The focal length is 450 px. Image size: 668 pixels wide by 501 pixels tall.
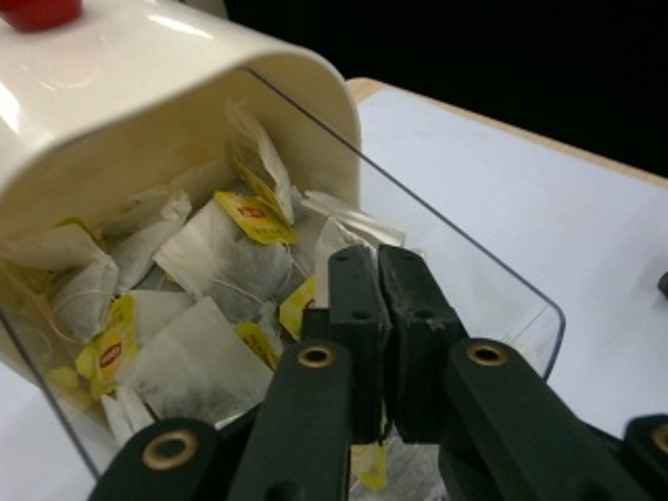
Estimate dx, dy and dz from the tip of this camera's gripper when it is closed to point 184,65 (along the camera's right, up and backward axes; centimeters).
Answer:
(-4.8, 5.5, -0.3)

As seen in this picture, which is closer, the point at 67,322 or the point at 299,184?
the point at 67,322

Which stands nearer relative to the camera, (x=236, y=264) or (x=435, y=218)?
(x=236, y=264)

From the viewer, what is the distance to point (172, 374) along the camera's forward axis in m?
0.144

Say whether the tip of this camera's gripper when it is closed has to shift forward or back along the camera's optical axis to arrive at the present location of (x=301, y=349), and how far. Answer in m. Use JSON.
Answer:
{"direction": "back", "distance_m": 0.040}

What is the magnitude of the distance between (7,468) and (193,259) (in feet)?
0.689

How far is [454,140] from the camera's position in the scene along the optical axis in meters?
0.461

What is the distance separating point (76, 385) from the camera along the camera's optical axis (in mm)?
155

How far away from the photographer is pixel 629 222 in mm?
364

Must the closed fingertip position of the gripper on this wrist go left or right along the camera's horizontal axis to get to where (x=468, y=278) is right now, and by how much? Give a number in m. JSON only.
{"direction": "right", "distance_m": 0.090}

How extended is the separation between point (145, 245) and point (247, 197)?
4.4 cm

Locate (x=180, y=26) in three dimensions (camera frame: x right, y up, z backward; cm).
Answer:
(-4.6, 6.7, -13.4)

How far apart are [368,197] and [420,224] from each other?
0.190 feet

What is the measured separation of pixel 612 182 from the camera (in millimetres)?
398

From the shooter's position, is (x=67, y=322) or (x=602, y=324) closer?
(x=67, y=322)

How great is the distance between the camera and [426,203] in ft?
1.282

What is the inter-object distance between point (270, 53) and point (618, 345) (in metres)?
0.288

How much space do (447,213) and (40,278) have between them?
30.2cm

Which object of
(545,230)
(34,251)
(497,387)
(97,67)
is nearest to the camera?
(497,387)

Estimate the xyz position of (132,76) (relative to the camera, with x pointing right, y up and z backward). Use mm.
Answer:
(-51, 44, -113)

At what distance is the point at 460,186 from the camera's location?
0.409m

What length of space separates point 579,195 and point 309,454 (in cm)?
40.6

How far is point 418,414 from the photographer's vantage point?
81mm

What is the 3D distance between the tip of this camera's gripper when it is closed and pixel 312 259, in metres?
0.070

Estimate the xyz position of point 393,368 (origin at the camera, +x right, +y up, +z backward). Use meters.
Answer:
(0.011, -0.022, -0.085)

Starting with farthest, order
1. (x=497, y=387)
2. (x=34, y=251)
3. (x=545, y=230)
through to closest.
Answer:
1. (x=545, y=230)
2. (x=34, y=251)
3. (x=497, y=387)

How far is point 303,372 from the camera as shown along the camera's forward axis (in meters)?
0.068
